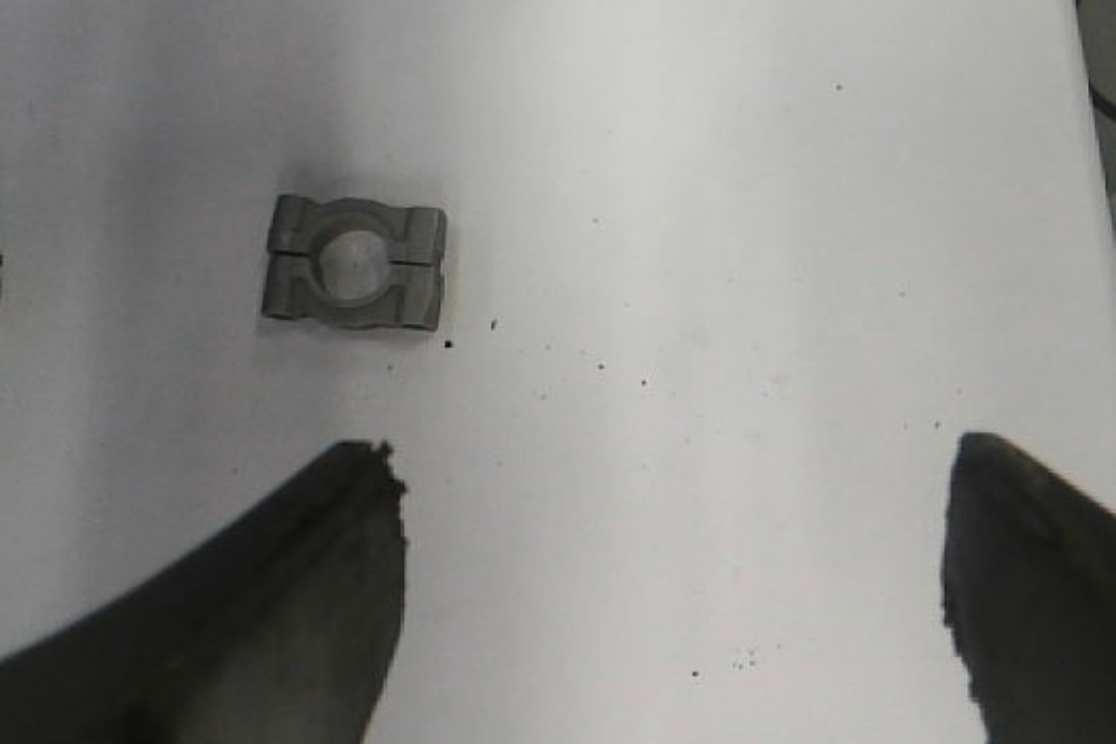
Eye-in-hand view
the grey clamp block at (354, 263) - width (centimeters) = 5
viewer distance to the grey clamp block at (354, 263) (centimeters) = 33
